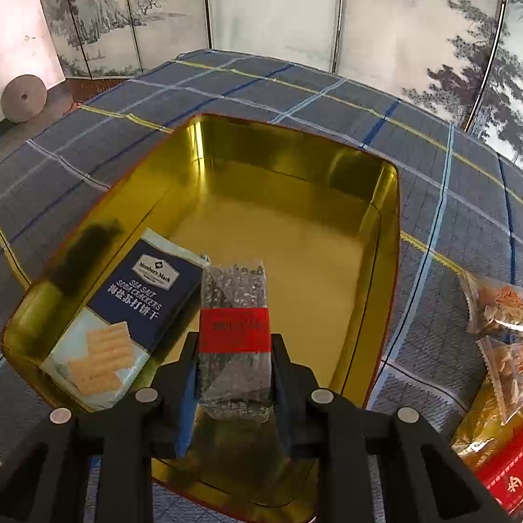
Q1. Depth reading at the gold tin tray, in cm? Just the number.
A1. 24

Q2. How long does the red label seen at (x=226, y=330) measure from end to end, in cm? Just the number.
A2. 3

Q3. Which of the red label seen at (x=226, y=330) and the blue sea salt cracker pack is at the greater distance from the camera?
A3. blue sea salt cracker pack

